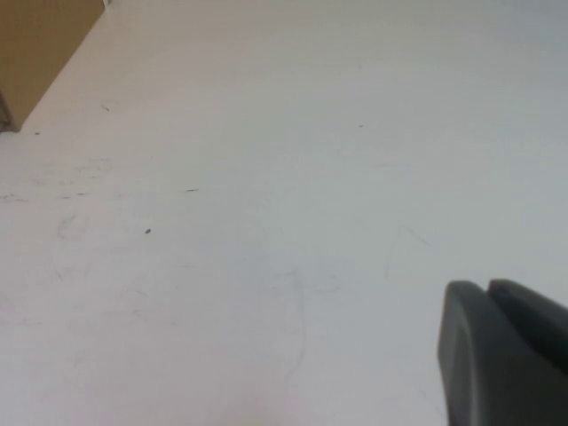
camera proximity point <453, 108> vs point <255, 73> ... Point <453, 108>.
further back: point <306, 34> or point <153, 268> ... Point <306, 34>.
range to point <114, 296> ... 295 millimetres.
d(point <435, 297>, point <114, 296>) ... 173 millimetres.
point <435, 297> z-depth ... 282 millimetres.
